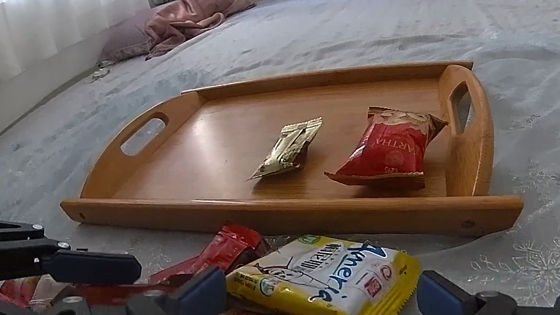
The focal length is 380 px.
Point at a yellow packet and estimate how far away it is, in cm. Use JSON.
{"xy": [327, 281], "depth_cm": 15.7}
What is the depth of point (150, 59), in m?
1.02
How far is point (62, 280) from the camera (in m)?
0.16
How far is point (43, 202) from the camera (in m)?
0.35
